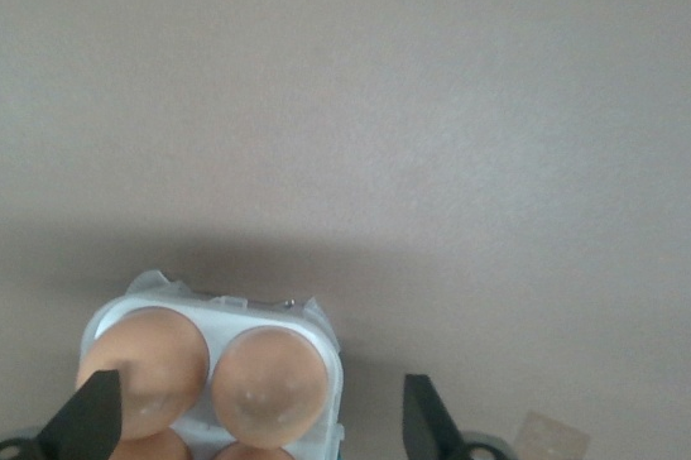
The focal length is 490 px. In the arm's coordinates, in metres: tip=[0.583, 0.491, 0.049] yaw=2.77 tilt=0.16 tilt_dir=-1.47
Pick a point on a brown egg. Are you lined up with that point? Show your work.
Brown egg: pixel (157, 349)
Spot straight below the gripper: (268, 383)
Error right in the image ≈ -0.040 m
Error up in the image ≈ 0.011 m
Image right, in the arm's axes = (cos(yaw), sin(yaw)) = (cos(2.77), sin(2.77)) = (-0.932, 0.363)
Image up, in the arm's axes = (-sin(yaw), cos(yaw)) = (-0.363, -0.932)
Move = error right × image right + error up × image up = -0.040 × (-0.932, 0.363) + 0.011 × (-0.363, -0.932) = (0.033, -0.025) m
New position = tip + move = (0.583, 0.491) + (0.033, -0.025) = (0.616, 0.466) m
Distance to move = √(0.033² + (-0.025)²) = 0.041 m
Lined up (within 0.02 m)? 0.041 ≥ 0.02, so no
